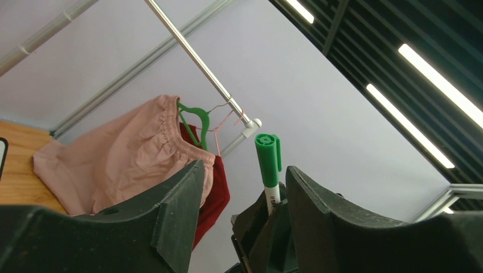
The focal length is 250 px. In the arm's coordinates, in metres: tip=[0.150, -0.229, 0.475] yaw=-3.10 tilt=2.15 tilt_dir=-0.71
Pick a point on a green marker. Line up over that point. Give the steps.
Green marker: pixel (267, 141)
Going straight down, the gripper lands at: (244, 169)
Error right in the picture ~ -0.003 m
Error up in the picture ~ -0.012 m, after correcting for the viewing angle (in raw pixels, the point is above the landing spot)
Picture right, in the arm's axes = (cos(yaw), sin(yaw)) = (cos(-3.10), sin(-3.10)) = (-0.999, -0.042)
Picture up, in the arm's axes = (-sin(yaw), cos(yaw)) = (0.042, -0.999)
Move = error right * picture right + error up * picture up = -0.003 * (-0.999, -0.042) + (-0.012) * (0.042, -0.999) = (0.002, 0.012) m
New position = tip + move = (0.150, -0.229) + (0.002, 0.012) = (0.152, -0.217) m
Distance to move = sqrt(0.002**2 + 0.012**2) = 0.012 m
Lined up already (within 0.02 m)? 0.012 < 0.02, so yes
